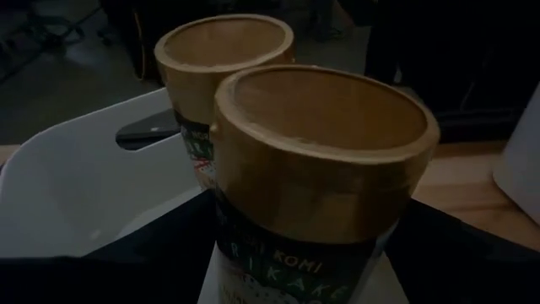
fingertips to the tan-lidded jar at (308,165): 6 cm.
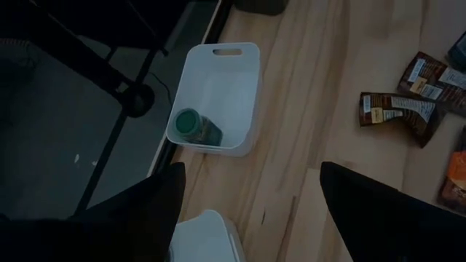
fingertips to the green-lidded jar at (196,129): 25 cm.
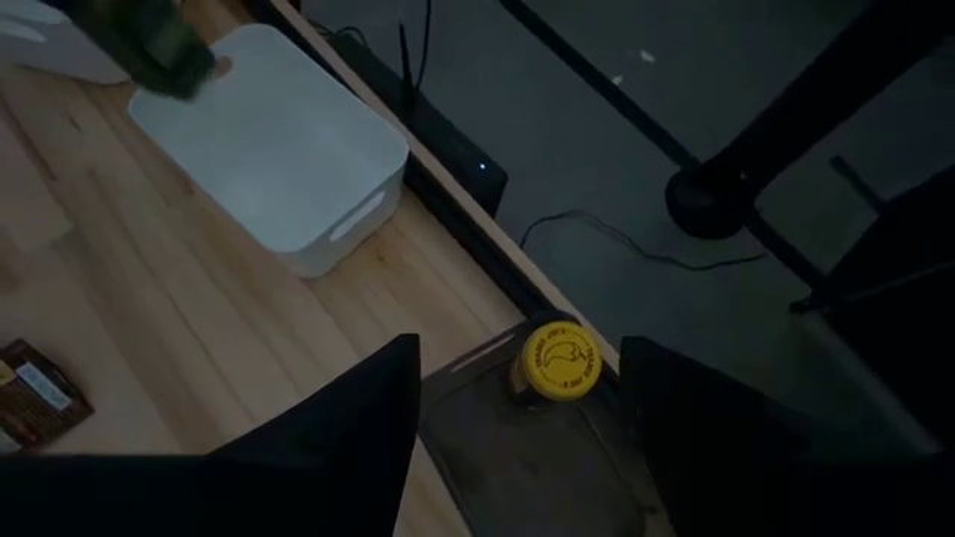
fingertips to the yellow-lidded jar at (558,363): 21 cm.
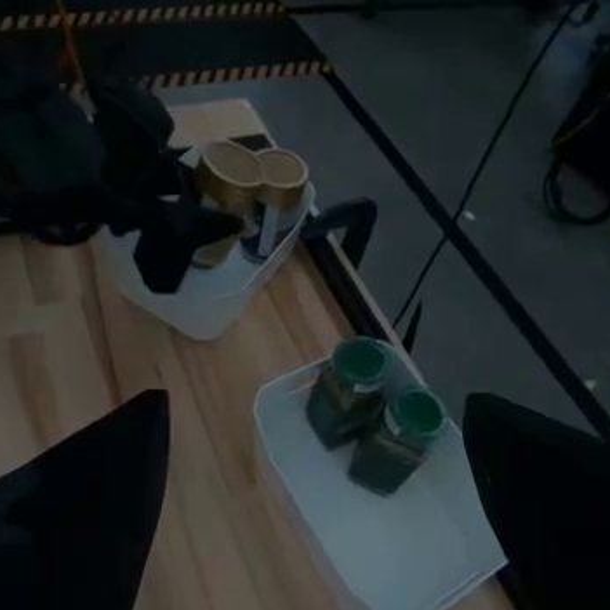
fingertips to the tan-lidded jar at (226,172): 38 cm.
